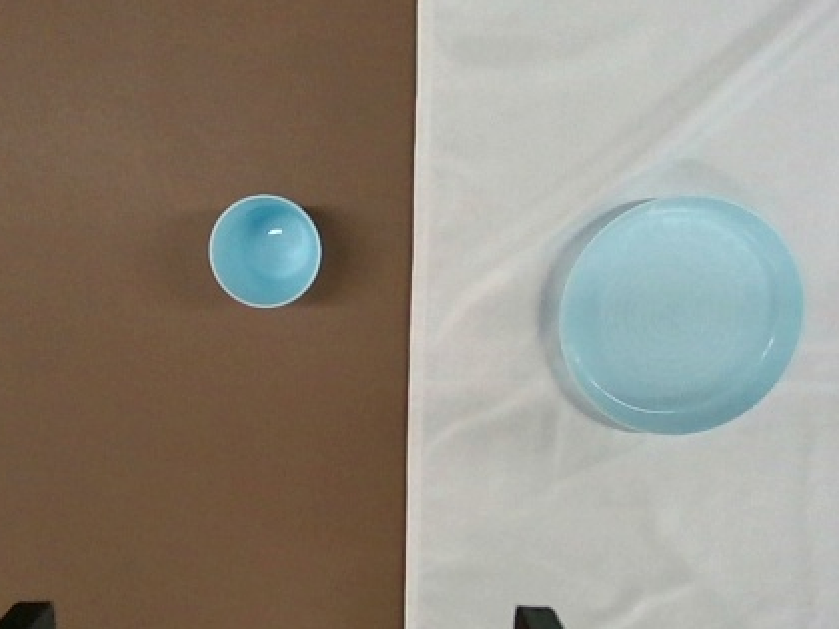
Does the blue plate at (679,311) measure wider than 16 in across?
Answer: no
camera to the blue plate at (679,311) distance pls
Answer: around 23.5 in
